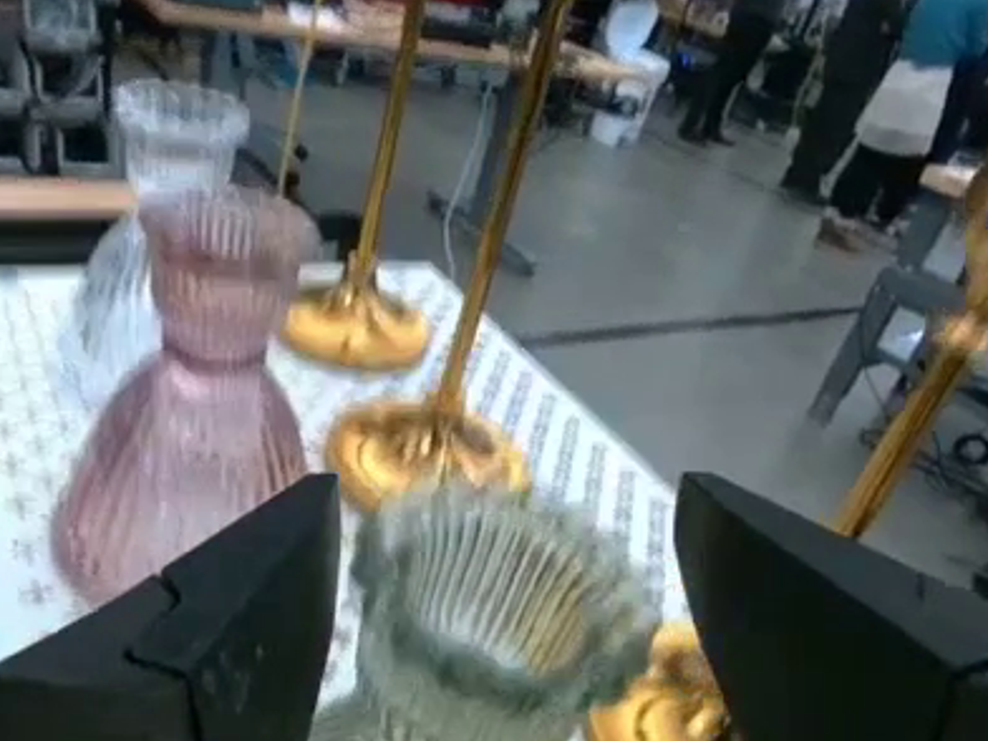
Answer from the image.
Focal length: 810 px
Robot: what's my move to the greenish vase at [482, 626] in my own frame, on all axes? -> left: 0.3 cm, down: 1.7 cm, back: 0.4 cm
